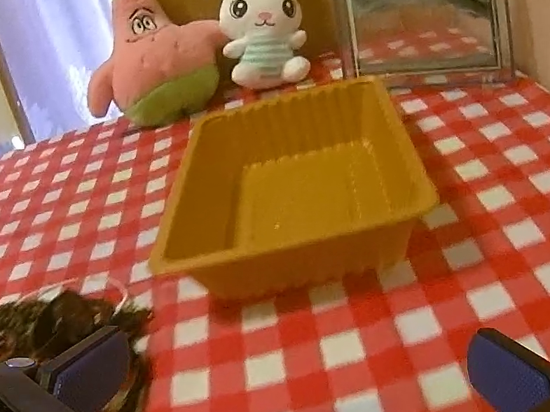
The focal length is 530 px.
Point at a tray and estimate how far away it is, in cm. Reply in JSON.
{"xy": [299, 185], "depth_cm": 52.4}
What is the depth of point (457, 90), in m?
0.612
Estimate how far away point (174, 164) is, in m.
0.643
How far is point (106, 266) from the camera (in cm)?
49.4
